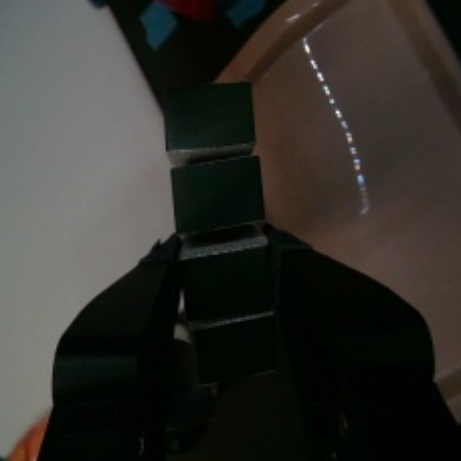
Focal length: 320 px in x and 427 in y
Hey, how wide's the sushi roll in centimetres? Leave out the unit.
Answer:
3.3
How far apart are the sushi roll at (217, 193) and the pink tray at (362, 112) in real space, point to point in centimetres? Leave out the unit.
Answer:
13.9
